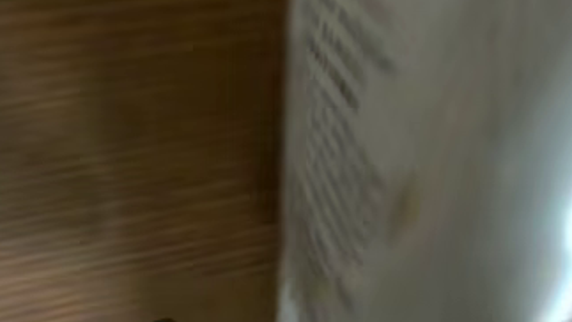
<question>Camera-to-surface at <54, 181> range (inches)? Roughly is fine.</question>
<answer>4</answer>
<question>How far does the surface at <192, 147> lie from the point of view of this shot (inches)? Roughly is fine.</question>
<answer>4</answer>
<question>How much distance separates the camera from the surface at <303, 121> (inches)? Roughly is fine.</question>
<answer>4</answer>
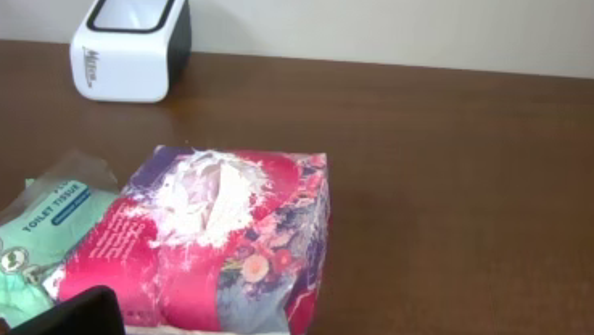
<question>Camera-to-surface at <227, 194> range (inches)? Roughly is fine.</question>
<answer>12</answer>
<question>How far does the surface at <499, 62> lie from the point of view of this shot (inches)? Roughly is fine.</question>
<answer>23</answer>
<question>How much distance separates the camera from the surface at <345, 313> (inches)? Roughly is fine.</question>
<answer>12</answer>
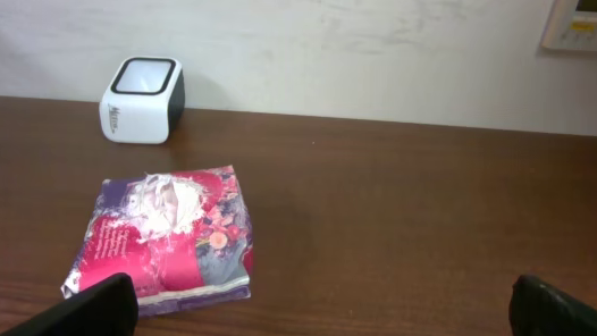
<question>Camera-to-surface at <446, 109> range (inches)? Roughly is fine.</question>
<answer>24</answer>
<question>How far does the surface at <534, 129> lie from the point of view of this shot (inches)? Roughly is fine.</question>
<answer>24</answer>
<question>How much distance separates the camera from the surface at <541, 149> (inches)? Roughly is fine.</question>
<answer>22</answer>
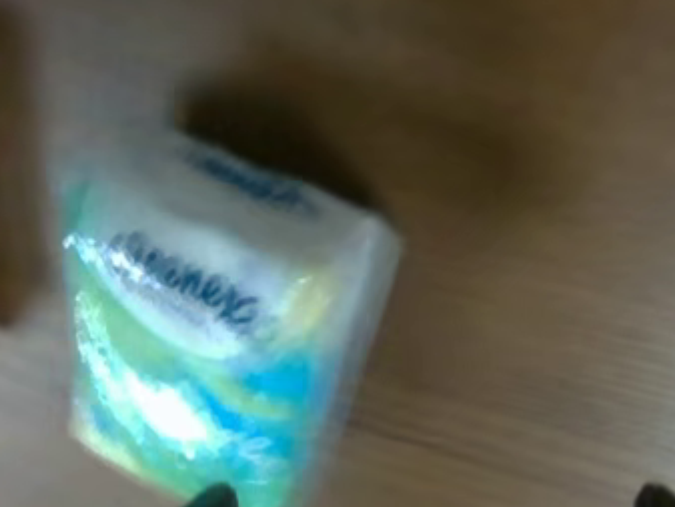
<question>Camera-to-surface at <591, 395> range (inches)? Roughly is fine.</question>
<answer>5</answer>
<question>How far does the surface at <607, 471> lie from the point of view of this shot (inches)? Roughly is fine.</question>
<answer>5</answer>
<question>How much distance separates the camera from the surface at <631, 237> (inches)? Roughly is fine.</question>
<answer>4</answer>
